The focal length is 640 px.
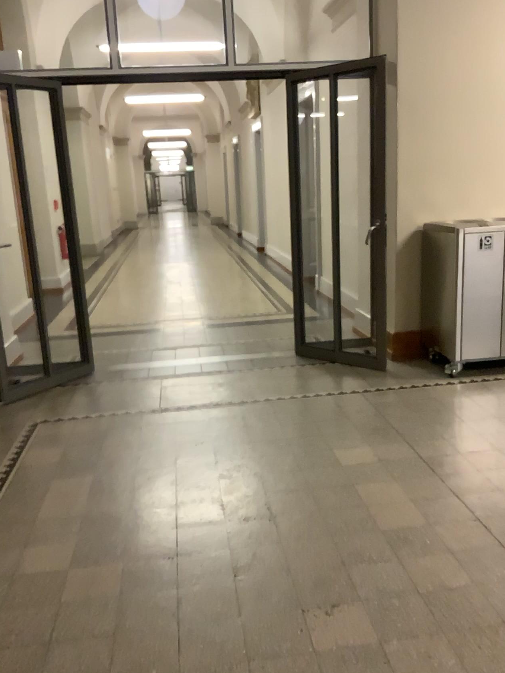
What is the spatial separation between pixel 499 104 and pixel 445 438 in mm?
2574

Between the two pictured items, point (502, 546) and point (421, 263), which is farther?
point (421, 263)

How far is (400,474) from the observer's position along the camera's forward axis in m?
2.97

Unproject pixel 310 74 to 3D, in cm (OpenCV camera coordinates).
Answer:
(40, -183, 448)

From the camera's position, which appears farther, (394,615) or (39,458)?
(39,458)

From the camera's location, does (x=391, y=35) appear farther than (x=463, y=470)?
Yes

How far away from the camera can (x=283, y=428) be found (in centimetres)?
360

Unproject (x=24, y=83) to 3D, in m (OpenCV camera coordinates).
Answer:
(-1.47, -1.63, 4.14)

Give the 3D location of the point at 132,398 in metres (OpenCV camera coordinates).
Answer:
(-0.78, 0.41, 4.22)

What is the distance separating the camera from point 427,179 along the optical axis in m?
4.58

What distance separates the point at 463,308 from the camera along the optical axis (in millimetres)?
4194

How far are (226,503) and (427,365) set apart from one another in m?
2.30

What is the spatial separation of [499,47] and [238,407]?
307cm

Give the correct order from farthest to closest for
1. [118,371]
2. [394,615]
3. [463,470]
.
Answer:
[118,371] → [463,470] → [394,615]

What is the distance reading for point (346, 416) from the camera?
3.72 meters

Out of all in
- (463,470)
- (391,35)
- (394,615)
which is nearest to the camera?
(394,615)

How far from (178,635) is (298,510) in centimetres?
85

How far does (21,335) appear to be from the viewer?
4416mm

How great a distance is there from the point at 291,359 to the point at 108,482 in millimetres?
2162

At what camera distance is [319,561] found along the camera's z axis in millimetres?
2338

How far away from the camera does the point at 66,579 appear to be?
2.33 m

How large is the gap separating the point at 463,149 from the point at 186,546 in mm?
3455

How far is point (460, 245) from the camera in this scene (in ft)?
13.6
